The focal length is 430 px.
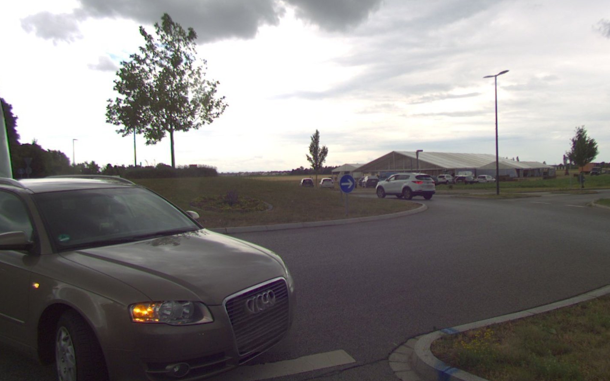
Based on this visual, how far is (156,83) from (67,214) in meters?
16.5

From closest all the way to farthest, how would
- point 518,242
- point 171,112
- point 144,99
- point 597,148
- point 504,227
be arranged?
point 518,242
point 504,227
point 144,99
point 171,112
point 597,148

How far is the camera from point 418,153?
36027 mm

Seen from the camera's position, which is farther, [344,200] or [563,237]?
[344,200]

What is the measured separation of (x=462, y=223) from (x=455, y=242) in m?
3.63

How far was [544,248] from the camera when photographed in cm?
780

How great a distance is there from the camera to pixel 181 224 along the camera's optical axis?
4.21 metres

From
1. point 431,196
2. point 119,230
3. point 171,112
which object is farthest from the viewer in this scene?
point 431,196

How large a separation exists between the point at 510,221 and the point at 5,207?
39.7ft

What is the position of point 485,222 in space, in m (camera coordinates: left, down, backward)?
(-5.17, 0.88, -12.19)

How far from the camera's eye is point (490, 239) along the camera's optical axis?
9131 millimetres

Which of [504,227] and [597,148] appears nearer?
[504,227]

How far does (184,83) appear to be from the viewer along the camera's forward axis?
19.6 m

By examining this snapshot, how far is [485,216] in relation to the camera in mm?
14221

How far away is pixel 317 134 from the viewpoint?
134 ft

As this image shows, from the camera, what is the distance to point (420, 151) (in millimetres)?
36225

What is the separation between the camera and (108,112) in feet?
64.3

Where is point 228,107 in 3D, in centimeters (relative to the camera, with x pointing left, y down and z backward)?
(353, -376, -1980)

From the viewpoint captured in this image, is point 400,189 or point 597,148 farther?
point 597,148

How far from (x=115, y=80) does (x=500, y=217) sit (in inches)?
727

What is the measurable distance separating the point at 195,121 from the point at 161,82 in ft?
10.7

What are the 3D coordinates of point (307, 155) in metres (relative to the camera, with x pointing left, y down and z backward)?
(-0.23, -3.25, -40.94)

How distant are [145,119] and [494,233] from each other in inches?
674
